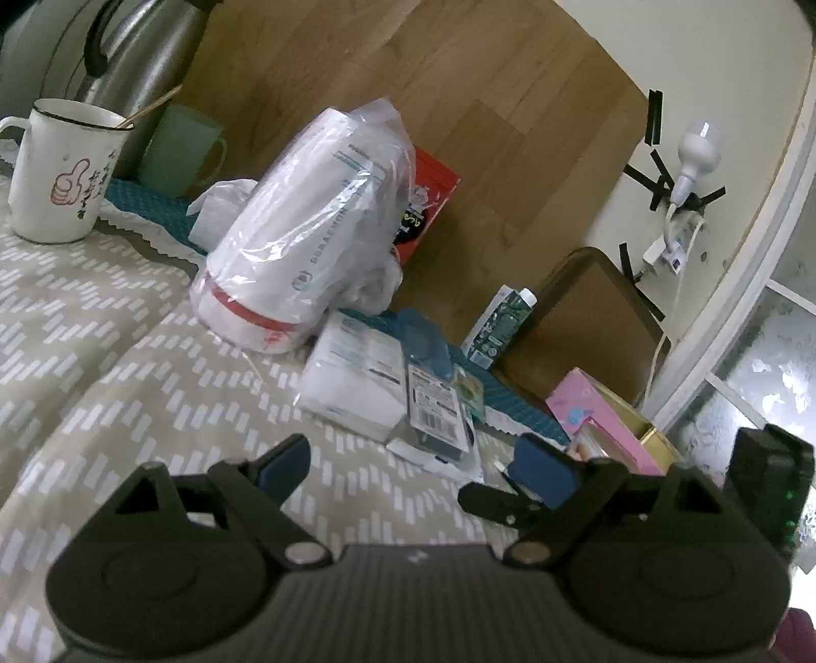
### Suppose the photo fades out column by column, beginning on the right. Is the pink box located at (576, 404) gone before the middle of the picture?
Yes.

### Cropping away the half of the image without the part of the pink box located at (576, 404), which half would be kept, left or right?
Right.

